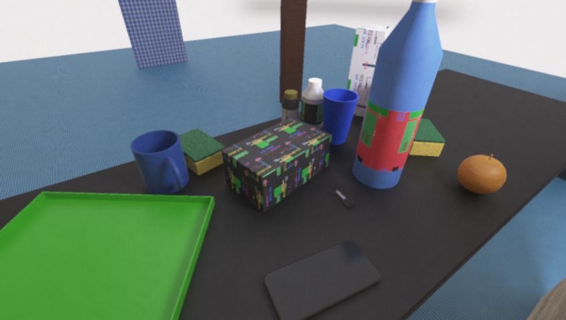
Find the real distance, not the image one, between the bottle @ <398, 95> and the sponge @ <426, 140>.

219 mm.

Find the real distance, not the image one, between the cup @ <338, 113> and the box @ <365, 62>.

188 mm.

Find the real distance, not the image one, between the spot at <106, 165> and the spot at <61, 319>.

1687 mm.

Find the real distance, not the image one, between the spot at <455, 161> and the spot at <157, 126>.

2109 mm.

Find the real distance, not the image one, between the spot at <63, 193> and the spot at <253, 151>.

325 mm.

Is the spot at <61, 319> more remote from the camera than the bottle @ <398, 95>?

No.

Is it the case that the sponge @ <426, 140> is closer to the camera than the box @ <365, 62>?

Yes.

how far away is the spot at <157, 126> from the camera in this shot

2148 mm.

